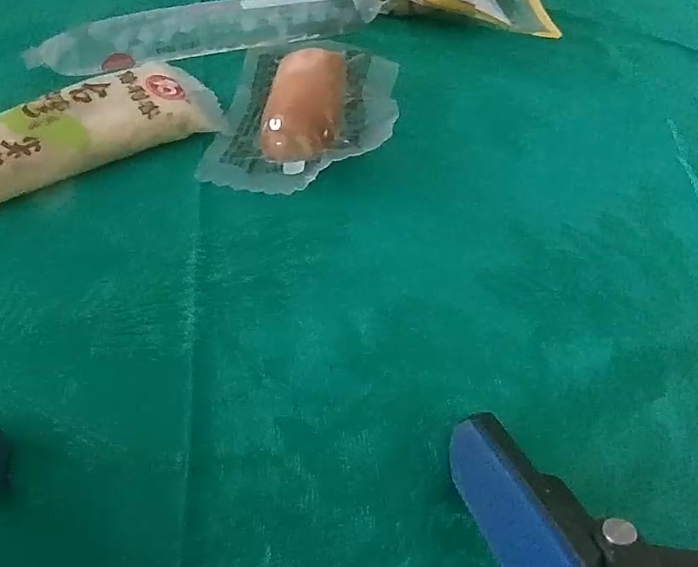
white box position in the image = Can't see any white box.
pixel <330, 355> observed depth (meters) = 0.12
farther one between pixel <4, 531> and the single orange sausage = single orange sausage
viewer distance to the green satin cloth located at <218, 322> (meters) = 0.12
